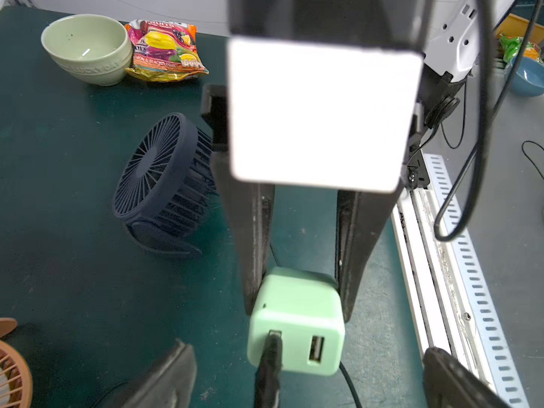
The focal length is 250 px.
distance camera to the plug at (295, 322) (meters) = 0.105
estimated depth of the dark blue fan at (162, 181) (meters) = 0.251
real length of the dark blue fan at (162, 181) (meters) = 0.166
